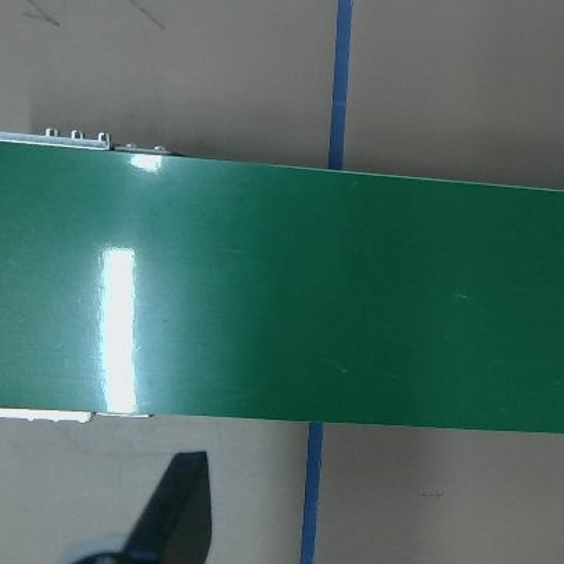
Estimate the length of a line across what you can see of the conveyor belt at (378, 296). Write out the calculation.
Physical size ≈ 14.6 cm
Opposite edges: (369, 422), (388, 176)
Size in the image = sqrt((388 - 369)^2 + (422 - 176)^2) = 247 px
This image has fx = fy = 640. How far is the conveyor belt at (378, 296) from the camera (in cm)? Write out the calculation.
Depth = focal length * physical size / size in the image = 640 * 14.6 / 247 = 37.8 cm
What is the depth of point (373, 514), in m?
0.46
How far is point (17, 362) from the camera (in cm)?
36.1
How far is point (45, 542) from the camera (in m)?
0.44
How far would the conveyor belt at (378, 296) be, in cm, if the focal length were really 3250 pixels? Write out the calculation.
Depth = focal length * physical size / size in the image = 3250 * 14.6 / 247 = 192.1 cm
